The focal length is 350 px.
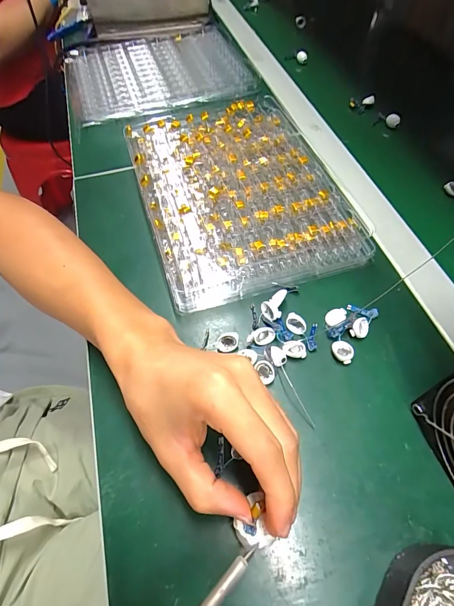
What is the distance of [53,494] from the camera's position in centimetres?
38.7

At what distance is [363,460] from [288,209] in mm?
235

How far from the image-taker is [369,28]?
0.775 metres

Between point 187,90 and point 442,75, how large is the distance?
44.3 centimetres

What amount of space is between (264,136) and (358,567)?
40.6 cm

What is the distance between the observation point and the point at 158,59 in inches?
21.34

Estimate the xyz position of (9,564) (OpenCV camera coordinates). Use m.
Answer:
(-0.216, 0.258, 0.342)

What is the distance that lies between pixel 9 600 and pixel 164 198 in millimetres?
406

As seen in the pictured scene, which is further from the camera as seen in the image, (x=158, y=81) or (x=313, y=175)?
(x=158, y=81)

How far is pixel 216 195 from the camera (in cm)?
35.4

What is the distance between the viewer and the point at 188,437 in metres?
0.196

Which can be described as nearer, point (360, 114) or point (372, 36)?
point (360, 114)

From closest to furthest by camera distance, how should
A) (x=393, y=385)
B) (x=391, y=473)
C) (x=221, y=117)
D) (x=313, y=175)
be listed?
(x=391, y=473), (x=393, y=385), (x=313, y=175), (x=221, y=117)

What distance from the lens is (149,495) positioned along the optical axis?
23.9 cm

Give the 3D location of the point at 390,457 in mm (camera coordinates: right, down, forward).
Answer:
(118, 111, 248)

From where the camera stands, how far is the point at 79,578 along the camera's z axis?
332 mm

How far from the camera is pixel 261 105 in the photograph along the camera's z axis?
45.1 cm

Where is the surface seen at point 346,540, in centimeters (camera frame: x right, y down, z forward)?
(7.7, 15.3, 22.3)

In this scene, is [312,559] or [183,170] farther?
[183,170]

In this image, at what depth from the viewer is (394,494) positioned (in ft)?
0.773

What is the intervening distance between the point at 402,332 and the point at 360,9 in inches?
29.01

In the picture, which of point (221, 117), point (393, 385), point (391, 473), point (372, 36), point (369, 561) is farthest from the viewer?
point (372, 36)

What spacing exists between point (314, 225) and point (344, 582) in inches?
10.94
